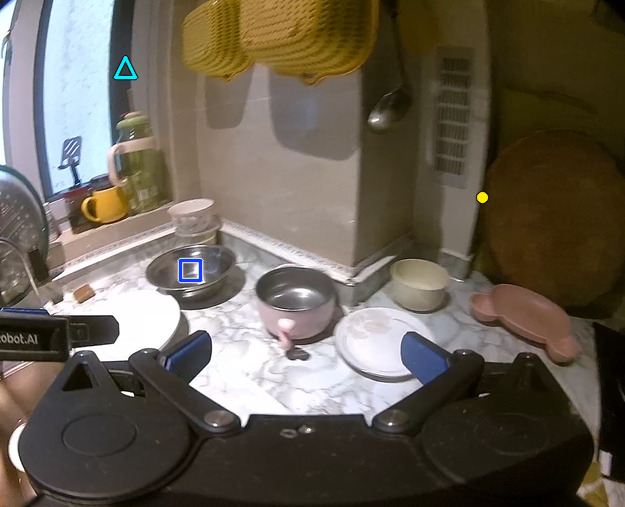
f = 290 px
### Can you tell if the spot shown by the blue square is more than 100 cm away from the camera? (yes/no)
no

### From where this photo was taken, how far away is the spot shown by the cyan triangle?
55.3 cm

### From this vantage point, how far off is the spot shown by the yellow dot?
53.2 cm

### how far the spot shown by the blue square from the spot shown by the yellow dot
64.5 cm

